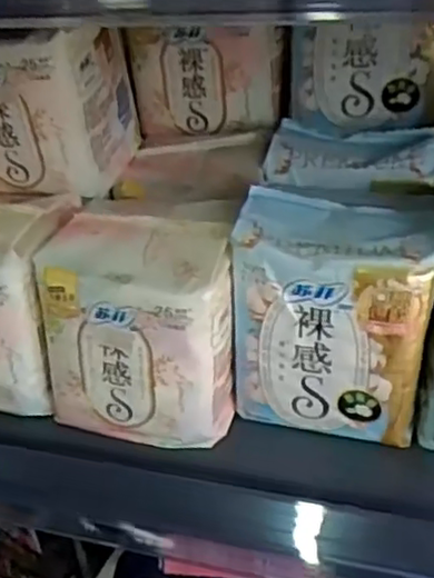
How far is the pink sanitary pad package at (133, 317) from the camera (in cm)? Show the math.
Opposite edges: (136, 214), (136, 443)
Physical size ≈ 12.5 cm
Size in pixels = 443 − 214 = 229 px
Focal length ≈ 730 px
Depth = focal length × physical size / size in pixels = 730 × 12.5 / 229 = 39.8 cm
